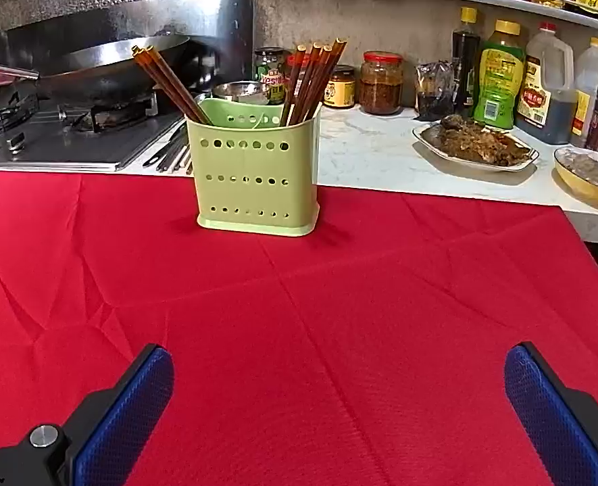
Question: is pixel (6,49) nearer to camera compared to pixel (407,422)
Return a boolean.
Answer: False

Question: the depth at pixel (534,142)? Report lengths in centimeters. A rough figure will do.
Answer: 76

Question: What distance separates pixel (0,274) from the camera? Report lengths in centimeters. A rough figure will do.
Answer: 41

